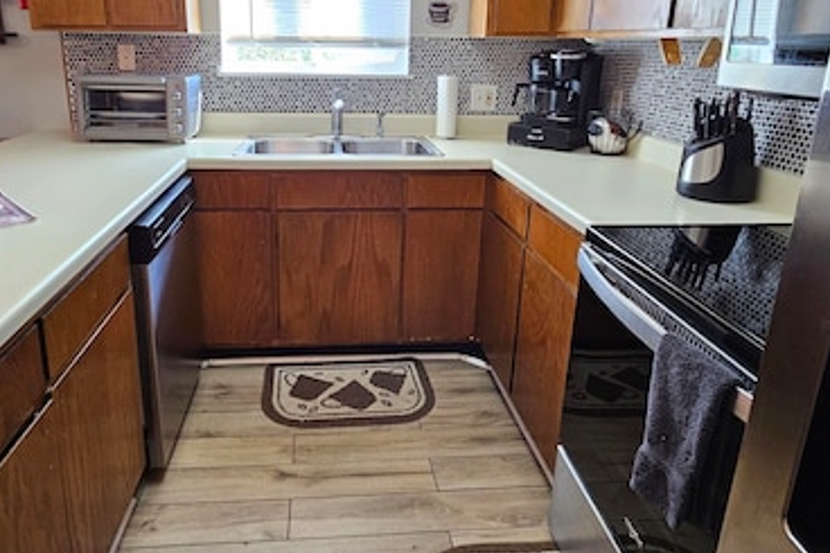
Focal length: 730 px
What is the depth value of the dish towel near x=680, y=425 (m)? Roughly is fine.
About 1.33m
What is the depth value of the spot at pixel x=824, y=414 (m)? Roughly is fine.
About 0.96m
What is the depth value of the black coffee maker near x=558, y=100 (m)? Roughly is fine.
About 2.79m
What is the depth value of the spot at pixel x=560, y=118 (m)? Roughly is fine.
About 2.75m
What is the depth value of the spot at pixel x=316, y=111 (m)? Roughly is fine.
About 3.05m
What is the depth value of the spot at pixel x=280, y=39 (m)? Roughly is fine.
About 3.01m
